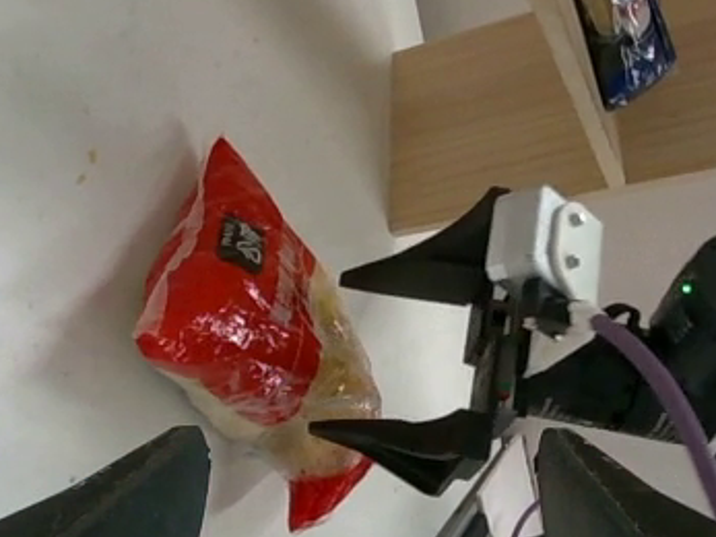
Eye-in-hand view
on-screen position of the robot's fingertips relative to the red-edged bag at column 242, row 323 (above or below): Below.
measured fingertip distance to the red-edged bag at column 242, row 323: 9.5 in.
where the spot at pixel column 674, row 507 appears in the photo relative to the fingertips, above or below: Below.
